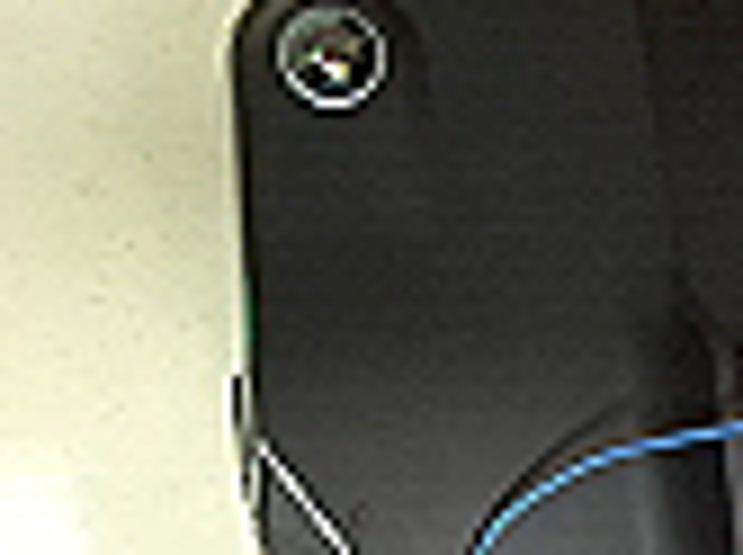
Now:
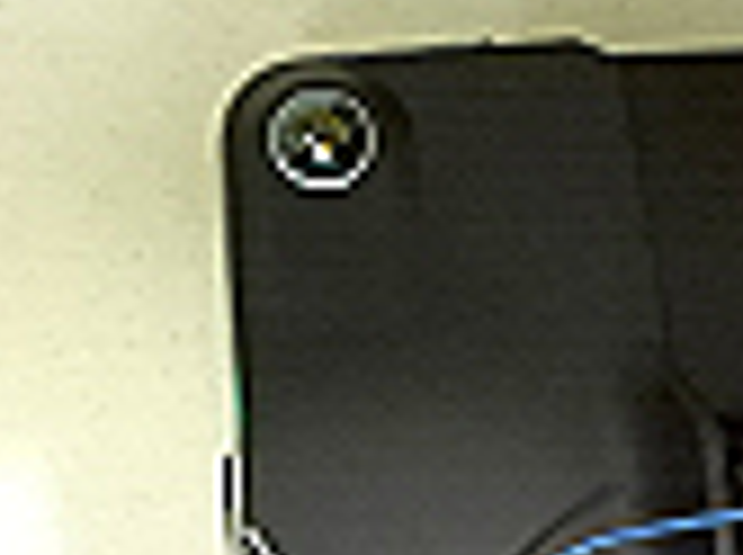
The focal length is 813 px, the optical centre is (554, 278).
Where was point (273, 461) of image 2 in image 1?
[282, 381]
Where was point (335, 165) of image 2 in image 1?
[344, 85]
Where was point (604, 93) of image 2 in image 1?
[619, 19]
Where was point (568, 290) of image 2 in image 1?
[580, 213]
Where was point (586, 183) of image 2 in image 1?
[599, 106]
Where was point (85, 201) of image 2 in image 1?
[93, 137]
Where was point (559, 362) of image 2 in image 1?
[571, 283]
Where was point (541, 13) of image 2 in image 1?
out of view
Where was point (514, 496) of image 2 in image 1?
[525, 414]
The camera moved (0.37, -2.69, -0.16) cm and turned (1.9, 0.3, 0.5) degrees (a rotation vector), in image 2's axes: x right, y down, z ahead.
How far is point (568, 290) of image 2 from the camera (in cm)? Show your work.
Same point in image 1: (580, 213)
Lens distortion: small
Without the rotation = (580, 213) rotated by (-1.9, -0.3, -0.5) degrees = (575, 240)
Parallax in y = 240 - 290 = -50 px
Pixels from centre = 240 - 278 = -38 px
Depth = (focal length · move down - pixels from centre · move ahead) / parallax = (813 · (-2.69) - (-38) · (-0.16)) / (-50) = (-2186.97 - 6.08) / (-50) = -2193.05 / (-50) = 43.9 cm
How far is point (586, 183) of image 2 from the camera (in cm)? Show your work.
Same point in image 1: (599, 106)
Lens distortion: small
Without the rotation = (599, 106) rotated by (-1.9, -0.3, -0.5) degrees = (593, 134)
Parallax in y = 134 - 183 = -49 px
Pixels from centre = 134 - 278 = -144 px
Depth = (focal length · move down - pixels from centre · move ahead) / parallax = (813 · (-2.69) - (-144) · (-0.16)) / (-49) = (-2186.97 - 23.04) / (-49) = -2210.01 / (-49) = 45.1 cm
